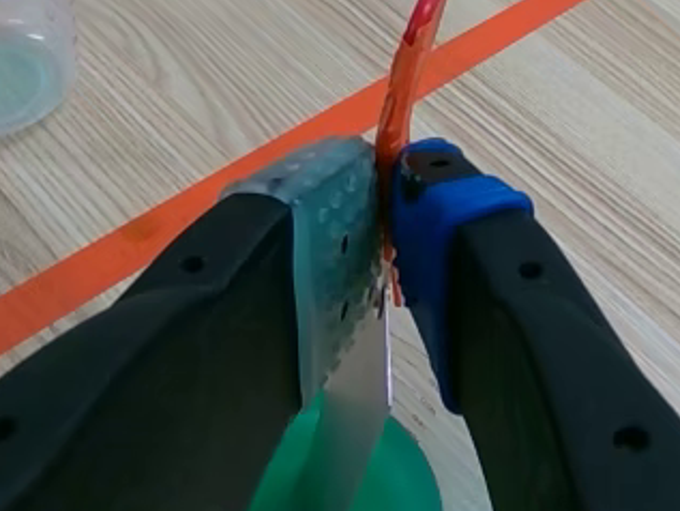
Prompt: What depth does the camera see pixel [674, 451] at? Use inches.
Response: approximately 2.5 inches

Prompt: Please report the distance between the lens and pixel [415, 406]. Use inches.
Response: approximately 11.7 inches

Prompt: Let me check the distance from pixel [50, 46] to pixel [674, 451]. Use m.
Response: approximately 0.291 meters

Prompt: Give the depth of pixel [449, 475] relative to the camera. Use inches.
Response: approximately 11.2 inches

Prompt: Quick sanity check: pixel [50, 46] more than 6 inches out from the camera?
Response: yes

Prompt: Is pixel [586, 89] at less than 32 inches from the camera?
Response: yes

